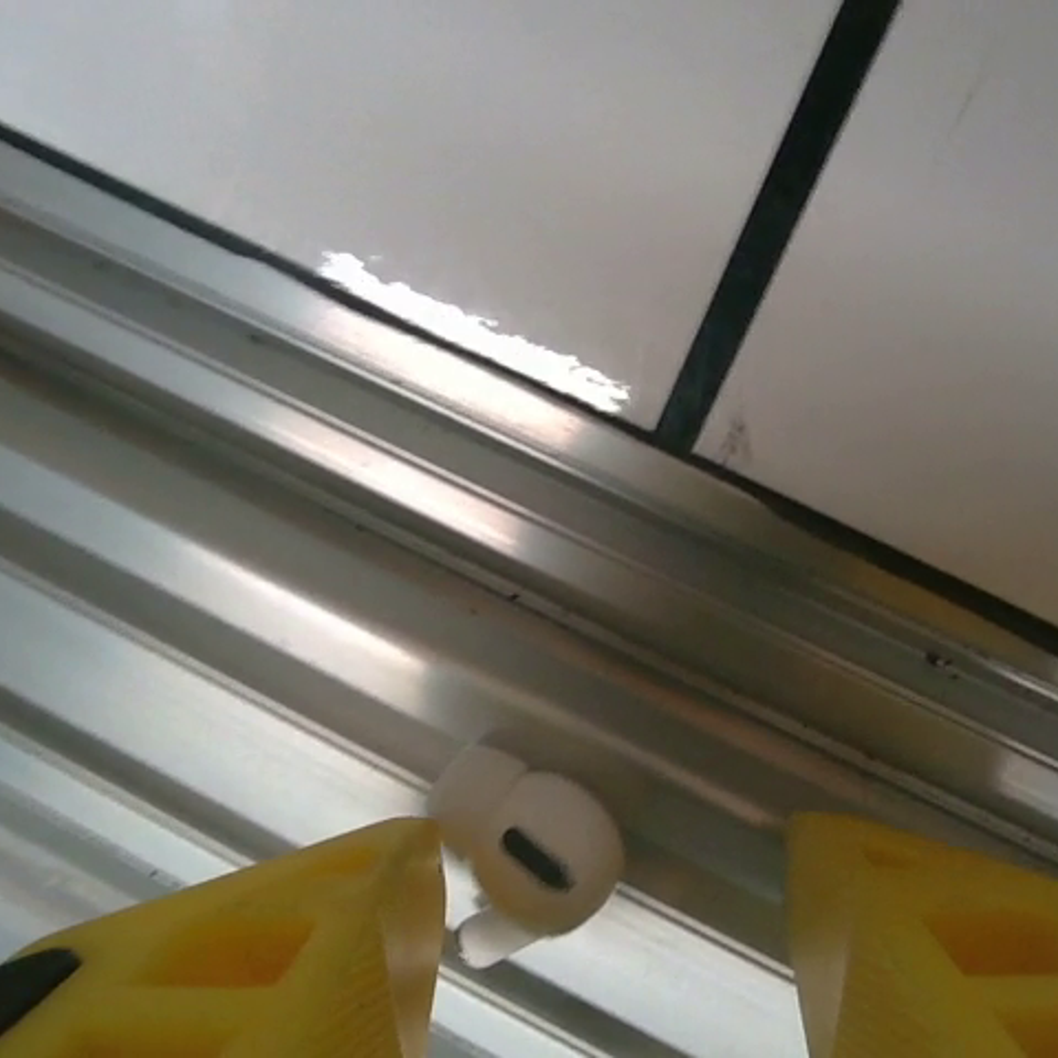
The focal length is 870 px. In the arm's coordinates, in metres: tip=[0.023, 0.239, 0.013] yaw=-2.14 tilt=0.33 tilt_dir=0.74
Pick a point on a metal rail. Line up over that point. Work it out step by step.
Metal rail: pixel (331, 508)
Spot straight below the gripper: (613, 859)
Offset right in the image: about -0.036 m
Offset up in the image: about 0.034 m
Image right, in the arm's axes = (cos(yaw), sin(yaw)) = (cos(-2.14), sin(-2.14)) = (-0.539, -0.842)
Image up, in the arm's axes = (-sin(yaw), cos(yaw)) = (0.842, -0.539)
Move = offset right * image right + offset up * image up = -0.036 * (-0.539, -0.842) + 0.034 * (0.842, -0.539) = (0.048, 0.012) m
New position = tip + move = (0.023, 0.239) + (0.048, 0.012) = (0.071, 0.251) m
Length of the move = sqrt(0.048^2 + 0.012^2) = 0.049 m
Lined up before moving (within 0.02 m)? 0.049 >= 0.02, so no
